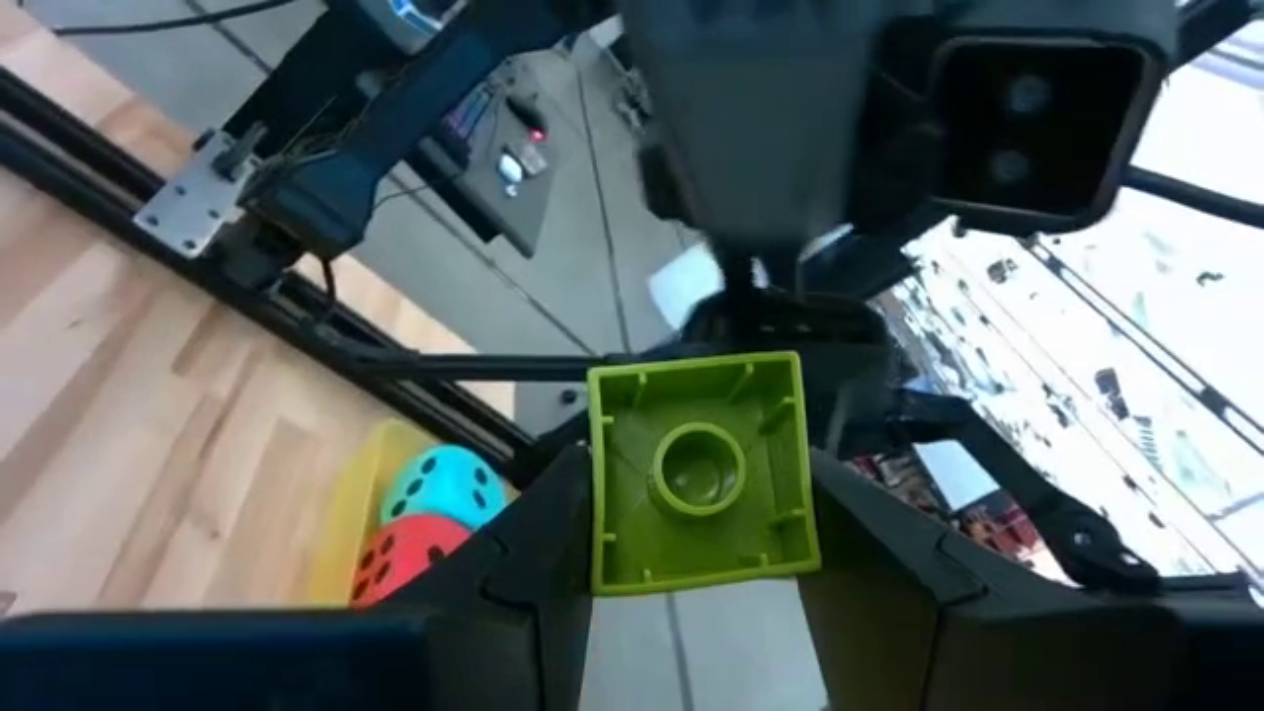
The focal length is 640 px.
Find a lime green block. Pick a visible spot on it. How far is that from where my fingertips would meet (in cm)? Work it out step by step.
Where the fingertips would meet: pixel (696, 473), depth ≈ 11.0 cm
Lime green block: pixel (704, 522), depth ≈ 9.2 cm
Ahead = object depth − fingertip depth = 9.2 − 11.0 = -1.8 cm
Right of the fingertips ≈ -0.1 cm
Down from the fingertips ≈ 0.4 cm
Straight-line distance = √(ahead² + right² + down²) = √((-1.8)² + (-0.1)² + 0.4²) = 1.8 cm
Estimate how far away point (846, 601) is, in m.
0.078
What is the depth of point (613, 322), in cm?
375.0
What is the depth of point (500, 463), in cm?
73.2
